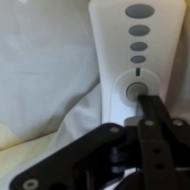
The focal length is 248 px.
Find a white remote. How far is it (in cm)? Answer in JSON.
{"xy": [111, 42], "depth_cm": 14.9}
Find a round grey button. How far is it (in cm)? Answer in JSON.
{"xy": [135, 90], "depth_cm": 16.3}
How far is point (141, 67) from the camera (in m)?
0.155
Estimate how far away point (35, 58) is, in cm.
18.3
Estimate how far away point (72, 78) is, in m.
0.185
